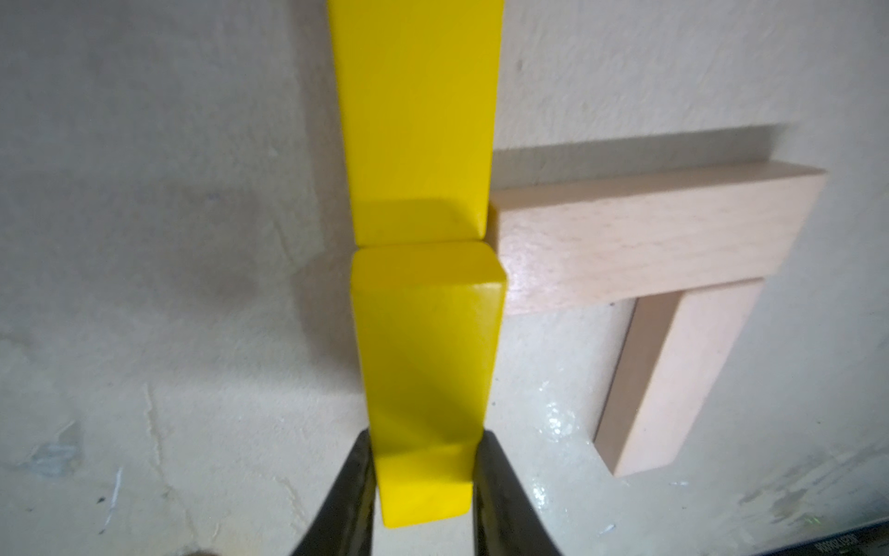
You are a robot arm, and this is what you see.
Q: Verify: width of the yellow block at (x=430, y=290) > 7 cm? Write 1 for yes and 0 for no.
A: 0
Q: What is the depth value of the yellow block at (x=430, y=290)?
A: About 6.6 cm.
